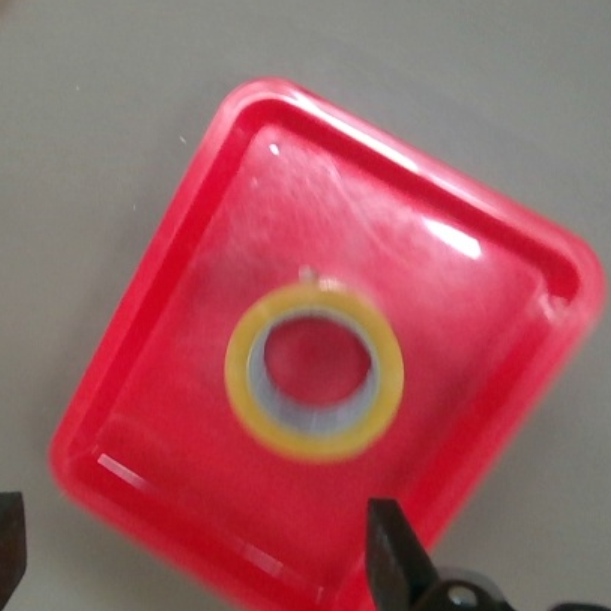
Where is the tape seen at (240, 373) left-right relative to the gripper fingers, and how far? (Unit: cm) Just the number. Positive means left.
-1.4
